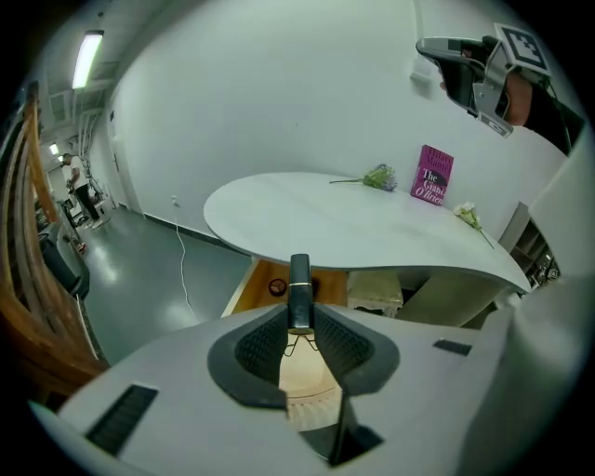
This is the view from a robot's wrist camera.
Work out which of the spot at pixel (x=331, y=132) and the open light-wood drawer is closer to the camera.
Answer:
open light-wood drawer
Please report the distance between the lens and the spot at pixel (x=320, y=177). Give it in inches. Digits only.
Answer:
22.1
